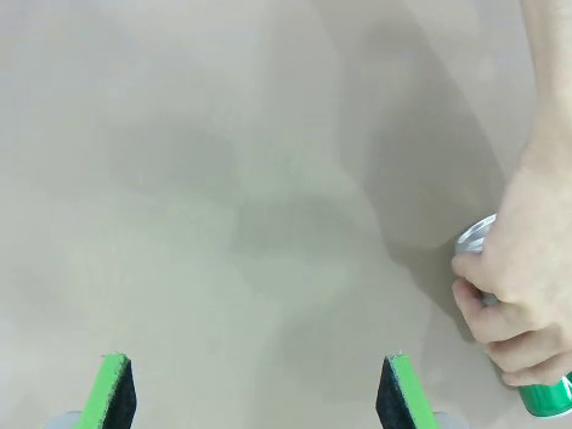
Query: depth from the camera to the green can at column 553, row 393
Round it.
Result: ~24 centimetres
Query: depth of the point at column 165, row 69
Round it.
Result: ~26 centimetres
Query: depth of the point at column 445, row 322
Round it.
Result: ~27 centimetres
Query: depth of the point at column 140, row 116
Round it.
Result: ~26 centimetres
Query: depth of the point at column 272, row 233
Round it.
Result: ~26 centimetres
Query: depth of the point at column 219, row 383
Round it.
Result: ~26 centimetres
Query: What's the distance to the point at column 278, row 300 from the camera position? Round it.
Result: ~26 centimetres
